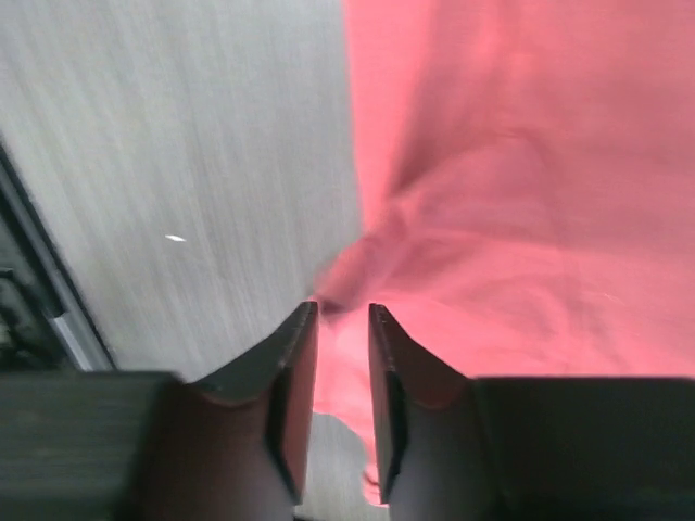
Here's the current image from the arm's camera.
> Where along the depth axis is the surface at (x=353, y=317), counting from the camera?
8.8 inches
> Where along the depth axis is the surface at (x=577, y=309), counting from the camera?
7.6 inches
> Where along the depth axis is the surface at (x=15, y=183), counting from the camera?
10.3 inches
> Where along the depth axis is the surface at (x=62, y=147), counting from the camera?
9.1 inches
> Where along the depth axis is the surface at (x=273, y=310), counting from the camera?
10.0 inches
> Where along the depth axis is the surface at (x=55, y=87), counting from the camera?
8.2 inches
